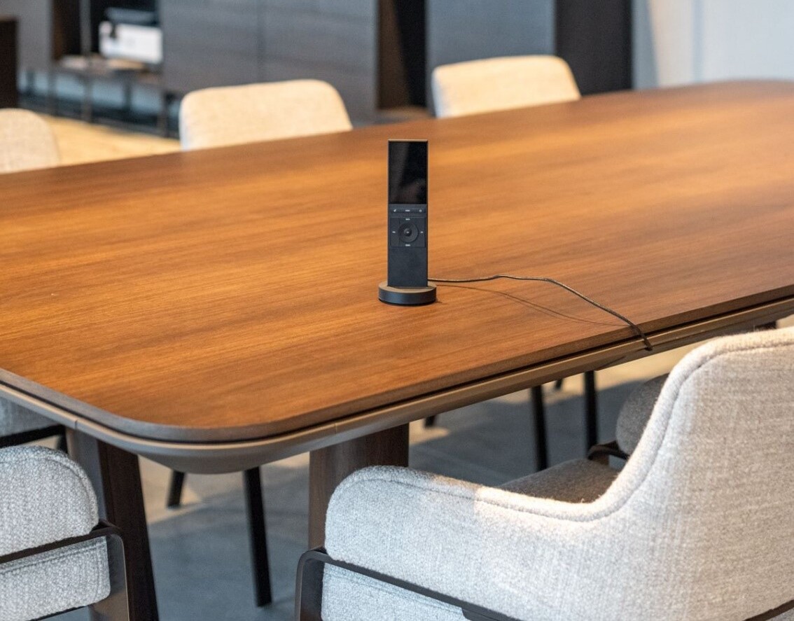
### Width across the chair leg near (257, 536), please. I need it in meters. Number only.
0.03

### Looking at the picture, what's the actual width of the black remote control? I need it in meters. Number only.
0.05

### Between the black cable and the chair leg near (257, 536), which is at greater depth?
chair leg

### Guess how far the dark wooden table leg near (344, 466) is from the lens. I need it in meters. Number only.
2.69

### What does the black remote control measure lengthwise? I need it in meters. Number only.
0.20

